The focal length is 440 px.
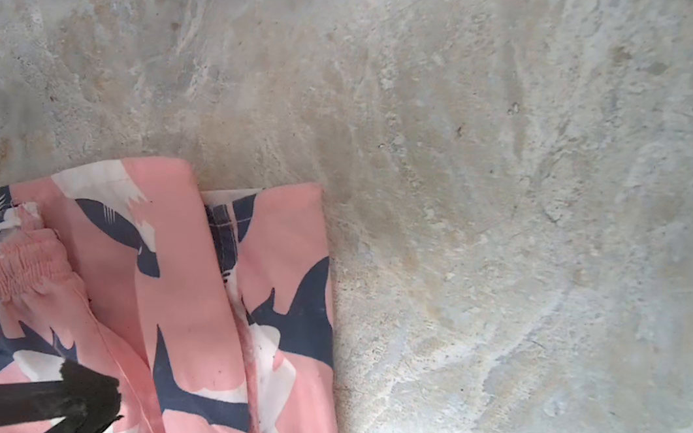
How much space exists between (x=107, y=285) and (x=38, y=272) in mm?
34

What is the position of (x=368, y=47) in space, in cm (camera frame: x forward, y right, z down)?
(21.0, 0.8, -7.4)

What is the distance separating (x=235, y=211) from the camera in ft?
0.701

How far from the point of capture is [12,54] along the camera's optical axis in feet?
0.820

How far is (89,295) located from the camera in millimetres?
227

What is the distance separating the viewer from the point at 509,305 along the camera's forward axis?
7.71 inches

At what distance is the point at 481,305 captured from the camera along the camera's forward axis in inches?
7.79

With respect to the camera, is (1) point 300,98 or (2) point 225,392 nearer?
(2) point 225,392

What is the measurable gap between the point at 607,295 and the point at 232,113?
0.600 ft

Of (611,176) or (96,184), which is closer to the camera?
(611,176)

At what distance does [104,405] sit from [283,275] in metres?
0.087

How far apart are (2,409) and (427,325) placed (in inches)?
6.38

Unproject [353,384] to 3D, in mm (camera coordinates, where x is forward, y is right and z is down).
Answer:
(208, 1, 74)

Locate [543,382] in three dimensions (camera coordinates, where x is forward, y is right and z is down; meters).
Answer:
(0.192, 0.078, 0.064)

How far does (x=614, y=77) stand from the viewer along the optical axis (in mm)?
192

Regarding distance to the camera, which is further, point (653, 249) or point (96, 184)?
point (96, 184)

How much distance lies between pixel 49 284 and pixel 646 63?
0.286m

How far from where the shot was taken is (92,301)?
0.227 metres

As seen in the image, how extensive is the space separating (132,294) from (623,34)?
0.251 meters

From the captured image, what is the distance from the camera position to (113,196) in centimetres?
22.1

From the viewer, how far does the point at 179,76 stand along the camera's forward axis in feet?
0.748
